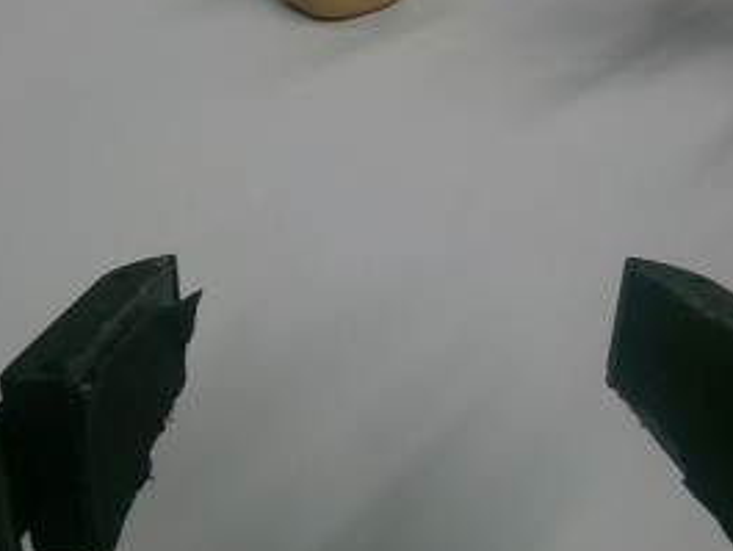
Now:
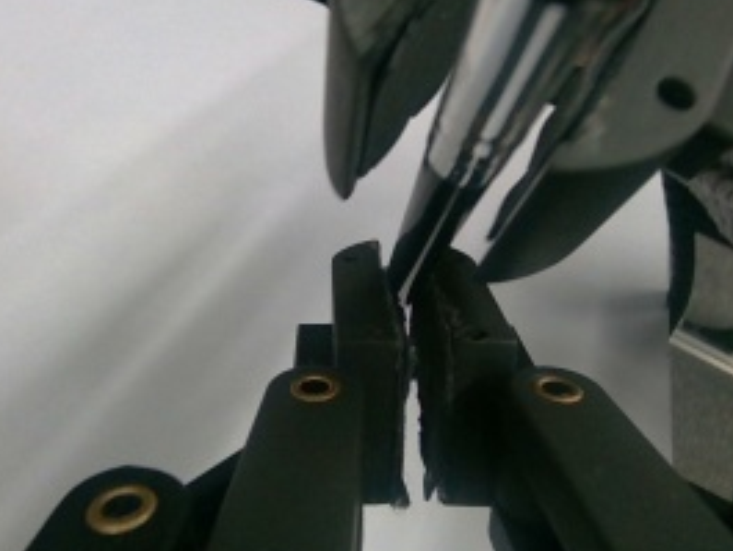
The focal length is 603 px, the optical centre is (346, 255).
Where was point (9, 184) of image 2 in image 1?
out of view
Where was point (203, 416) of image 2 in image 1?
[583, 124]
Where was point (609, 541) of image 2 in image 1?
on the gripper
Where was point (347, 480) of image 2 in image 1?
on the gripper
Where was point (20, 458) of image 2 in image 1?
[473, 114]
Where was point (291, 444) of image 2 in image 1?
on the gripper
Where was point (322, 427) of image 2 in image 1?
on the gripper
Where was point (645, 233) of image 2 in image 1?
out of view
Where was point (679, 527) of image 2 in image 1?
on the gripper
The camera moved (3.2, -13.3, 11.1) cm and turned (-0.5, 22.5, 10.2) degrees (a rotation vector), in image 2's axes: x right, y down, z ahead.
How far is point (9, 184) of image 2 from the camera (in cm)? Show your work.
In image 1: out of view, so can't triangulate
Depth by eye ≈ 25.4 cm
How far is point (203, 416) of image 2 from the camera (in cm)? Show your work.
In image 1: (583, 124)
Lens distortion: small
Corrected for the turn = (583, 124) rotated by (0.5, -22.5, -10.2) degrees = (311, 110)
Shift in y = 110 − 416 = -306 px
Pixels from centre = 110 − 255 = -145 px
Depth = (focal length × move down − pixels from centre × move ahead) / shift = (603 × (-13.3) − (-145) × 11.1) / (-306) = (-8019.9 − (-1609.5)) / (-306) = -6410.4 / (-306) = 20.9 cm
